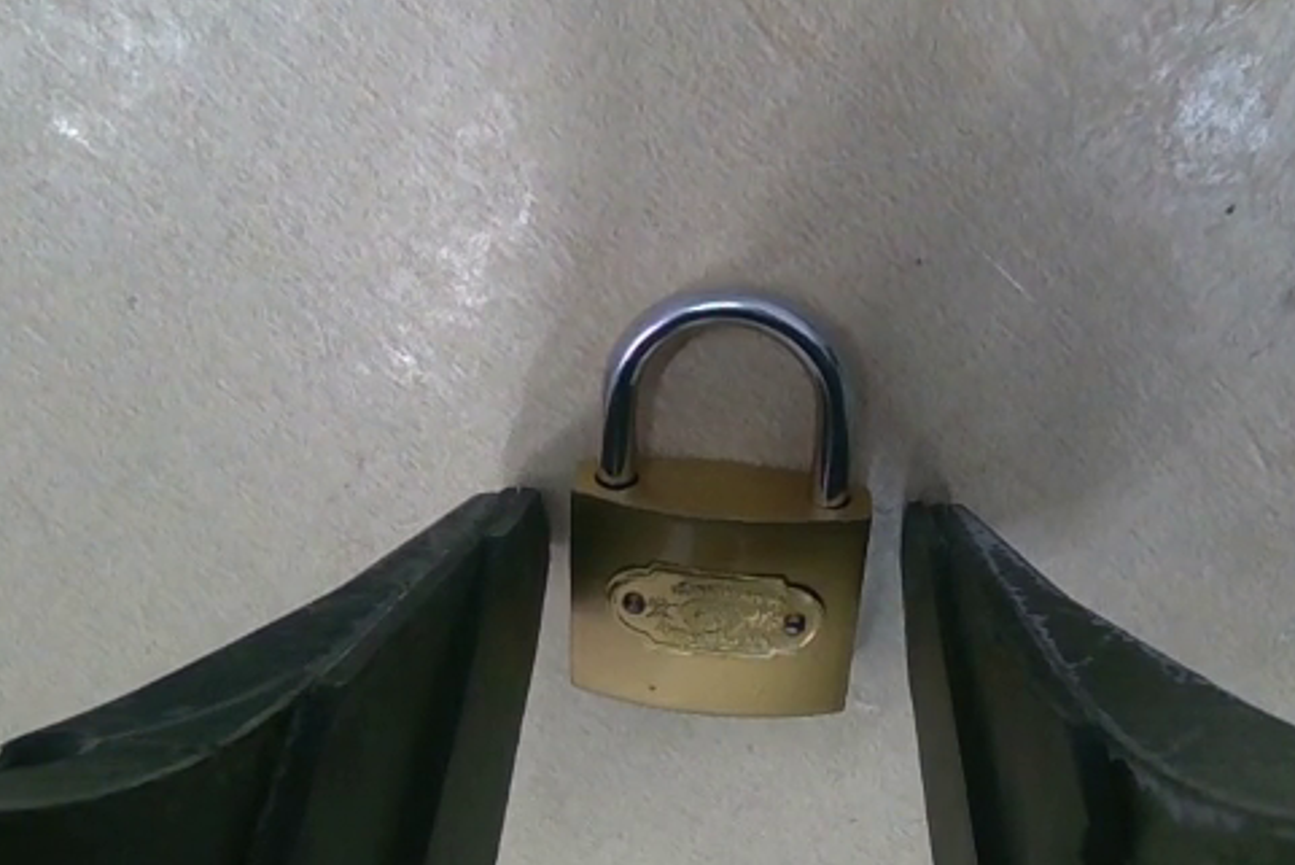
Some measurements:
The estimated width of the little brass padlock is 0.036m.
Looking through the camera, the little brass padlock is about 0.141m away.
